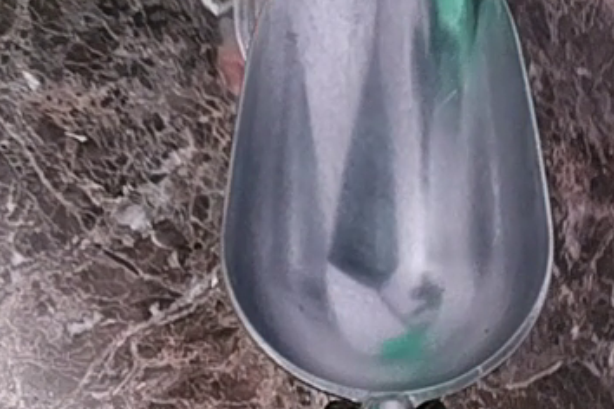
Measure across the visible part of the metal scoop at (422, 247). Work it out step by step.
Real size ≈ 5.5 cm
Opposite edges: (224, 247), (550, 247)
Size in the image = 550 - 224 = 326 px
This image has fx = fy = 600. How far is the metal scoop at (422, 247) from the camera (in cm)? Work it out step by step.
Depth = focal length * real size / size in the image = 600 * 5.5 / 326 = 10.1 cm
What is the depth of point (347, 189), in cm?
10.0
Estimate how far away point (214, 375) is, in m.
0.234
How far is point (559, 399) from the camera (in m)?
0.317
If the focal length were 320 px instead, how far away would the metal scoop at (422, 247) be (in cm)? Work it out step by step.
Depth = focal length * real size / size in the image = 320 * 5.5 / 326 = 5.4 cm
